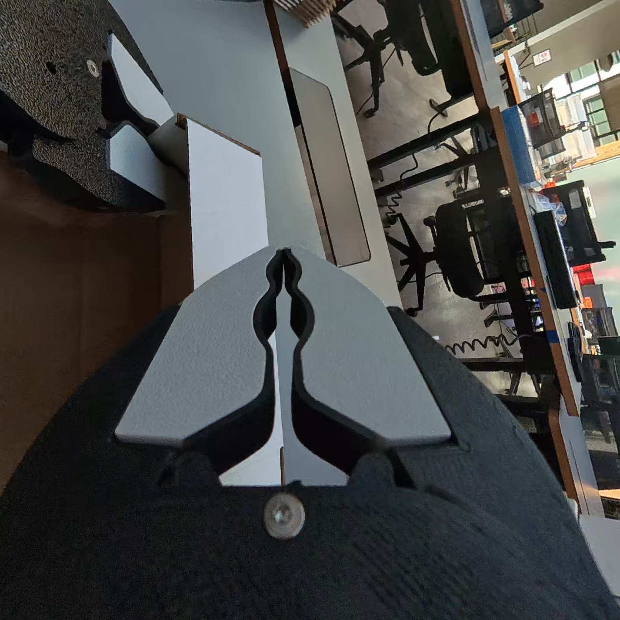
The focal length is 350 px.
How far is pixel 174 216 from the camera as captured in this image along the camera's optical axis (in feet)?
0.73

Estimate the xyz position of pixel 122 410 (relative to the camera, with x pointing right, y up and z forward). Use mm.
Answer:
(-37, -19, 68)

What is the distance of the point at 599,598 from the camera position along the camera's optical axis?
0.05 metres

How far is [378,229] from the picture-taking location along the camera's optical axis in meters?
0.54

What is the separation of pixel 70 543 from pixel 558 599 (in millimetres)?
62

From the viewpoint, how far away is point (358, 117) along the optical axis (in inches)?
87.77

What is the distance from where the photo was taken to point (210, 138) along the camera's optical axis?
0.16 metres

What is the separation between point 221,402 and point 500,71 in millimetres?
5510

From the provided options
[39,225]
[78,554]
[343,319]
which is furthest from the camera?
[39,225]

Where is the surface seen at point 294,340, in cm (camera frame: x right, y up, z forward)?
(-1.7, -2.6, 34.6)

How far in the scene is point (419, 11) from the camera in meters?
1.85

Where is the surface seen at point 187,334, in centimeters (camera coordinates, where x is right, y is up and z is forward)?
(-3.0, -0.5, 8.5)

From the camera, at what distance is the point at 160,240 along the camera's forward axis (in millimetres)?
238

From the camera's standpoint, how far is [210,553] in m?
0.05

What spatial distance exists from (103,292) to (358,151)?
43.9 cm

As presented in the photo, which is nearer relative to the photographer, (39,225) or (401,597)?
(401,597)

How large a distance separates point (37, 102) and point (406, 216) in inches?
108.77

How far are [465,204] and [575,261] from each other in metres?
0.63

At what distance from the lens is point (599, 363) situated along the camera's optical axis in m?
3.19

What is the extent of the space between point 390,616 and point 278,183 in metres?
0.35

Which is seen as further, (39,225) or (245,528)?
(39,225)

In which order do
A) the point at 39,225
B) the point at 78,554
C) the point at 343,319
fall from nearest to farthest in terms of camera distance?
1. the point at 78,554
2. the point at 343,319
3. the point at 39,225
